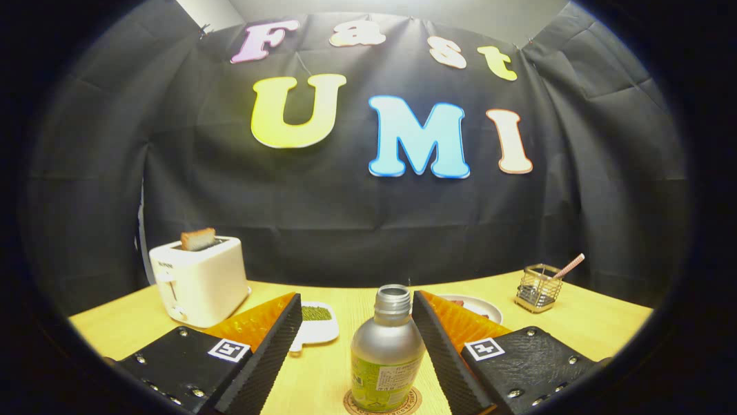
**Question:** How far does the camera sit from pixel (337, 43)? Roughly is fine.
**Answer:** approximately 62 cm

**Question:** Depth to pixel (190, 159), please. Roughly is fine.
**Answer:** approximately 54 cm

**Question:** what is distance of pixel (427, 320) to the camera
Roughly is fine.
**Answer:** approximately 11 cm

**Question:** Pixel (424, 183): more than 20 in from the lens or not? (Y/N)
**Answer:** Y

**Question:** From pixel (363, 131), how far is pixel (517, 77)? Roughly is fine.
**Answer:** approximately 89 cm

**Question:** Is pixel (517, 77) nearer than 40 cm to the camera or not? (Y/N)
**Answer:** N

